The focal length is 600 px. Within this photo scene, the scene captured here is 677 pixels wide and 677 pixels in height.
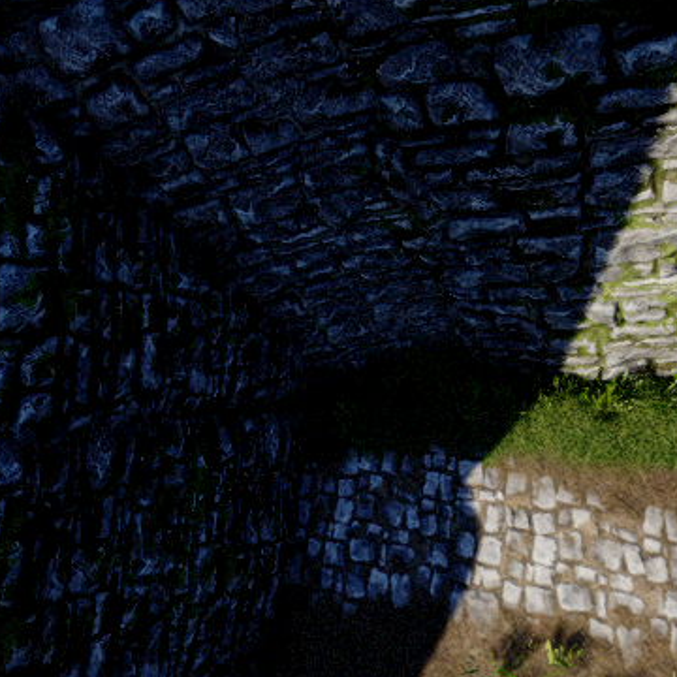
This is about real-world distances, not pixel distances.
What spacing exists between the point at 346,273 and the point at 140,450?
3.35 metres

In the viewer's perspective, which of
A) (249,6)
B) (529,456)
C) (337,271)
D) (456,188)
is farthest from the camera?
(529,456)

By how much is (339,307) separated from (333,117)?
3323 mm

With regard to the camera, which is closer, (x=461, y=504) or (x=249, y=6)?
(x=249, y=6)

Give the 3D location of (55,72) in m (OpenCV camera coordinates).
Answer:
(-2.75, -2.59, 5.25)

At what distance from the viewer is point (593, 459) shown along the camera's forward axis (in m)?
8.96

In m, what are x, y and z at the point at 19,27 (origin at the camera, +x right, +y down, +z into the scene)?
(-3.04, -2.97, 5.05)

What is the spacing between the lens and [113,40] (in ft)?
16.0

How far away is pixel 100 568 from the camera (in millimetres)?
6668

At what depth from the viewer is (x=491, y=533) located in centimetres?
906

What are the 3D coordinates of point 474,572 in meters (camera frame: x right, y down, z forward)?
(1.76, 3.03, 8.99)

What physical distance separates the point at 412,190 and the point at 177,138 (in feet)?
8.50

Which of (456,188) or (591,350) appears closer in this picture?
(456,188)

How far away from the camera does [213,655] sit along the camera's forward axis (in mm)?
8450

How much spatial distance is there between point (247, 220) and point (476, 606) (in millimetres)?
5931

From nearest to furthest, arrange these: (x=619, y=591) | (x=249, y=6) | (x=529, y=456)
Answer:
1. (x=249, y=6)
2. (x=619, y=591)
3. (x=529, y=456)

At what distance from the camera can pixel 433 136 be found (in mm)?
5653

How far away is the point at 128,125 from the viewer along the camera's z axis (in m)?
5.75

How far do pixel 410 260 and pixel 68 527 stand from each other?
486 cm

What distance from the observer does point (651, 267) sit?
699 centimetres

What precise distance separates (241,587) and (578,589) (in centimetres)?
433

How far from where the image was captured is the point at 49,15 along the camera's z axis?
15.9 feet

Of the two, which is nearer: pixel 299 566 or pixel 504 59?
pixel 504 59
